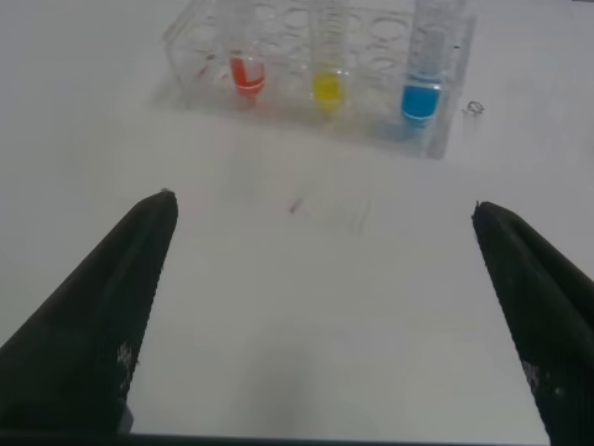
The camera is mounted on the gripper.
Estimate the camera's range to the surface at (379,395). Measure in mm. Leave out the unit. 240
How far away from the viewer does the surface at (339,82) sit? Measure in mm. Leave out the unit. 317
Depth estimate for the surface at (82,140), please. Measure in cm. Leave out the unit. 38.4
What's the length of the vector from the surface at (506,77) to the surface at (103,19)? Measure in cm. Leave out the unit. 47.3
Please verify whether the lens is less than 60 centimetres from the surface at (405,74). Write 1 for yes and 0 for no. 1
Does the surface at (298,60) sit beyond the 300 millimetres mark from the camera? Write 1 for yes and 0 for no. 1
